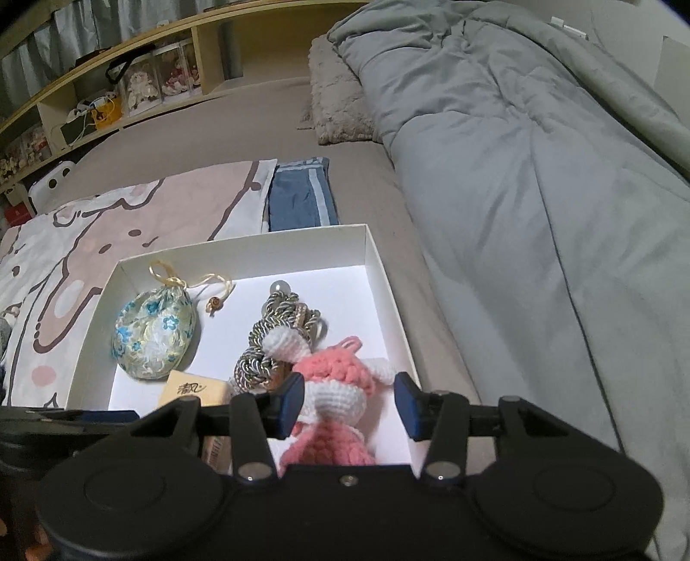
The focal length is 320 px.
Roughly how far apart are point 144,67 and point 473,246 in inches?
47.25

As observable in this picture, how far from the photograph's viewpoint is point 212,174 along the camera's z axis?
44.9cm

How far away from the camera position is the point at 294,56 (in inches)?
36.25

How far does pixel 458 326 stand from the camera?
28.1 centimetres

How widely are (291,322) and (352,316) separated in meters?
0.07

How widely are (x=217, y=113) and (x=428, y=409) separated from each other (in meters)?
0.91

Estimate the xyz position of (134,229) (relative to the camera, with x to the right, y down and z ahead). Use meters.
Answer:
(-0.326, -0.105, 0.392)

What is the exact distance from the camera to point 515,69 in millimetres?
358

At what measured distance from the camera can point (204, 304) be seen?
296 mm

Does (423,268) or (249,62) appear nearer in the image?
(423,268)

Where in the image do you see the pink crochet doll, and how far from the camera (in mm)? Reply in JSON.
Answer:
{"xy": [341, 380], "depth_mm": 194}

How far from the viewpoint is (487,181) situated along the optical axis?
28.5 centimetres

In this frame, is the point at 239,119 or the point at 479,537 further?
the point at 239,119

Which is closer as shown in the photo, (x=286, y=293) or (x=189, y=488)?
(x=189, y=488)

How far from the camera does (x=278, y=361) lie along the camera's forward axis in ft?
0.71

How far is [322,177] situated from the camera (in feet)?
1.43

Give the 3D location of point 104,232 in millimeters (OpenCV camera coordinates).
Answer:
(-394, -106, 390)

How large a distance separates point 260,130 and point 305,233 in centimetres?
49.1
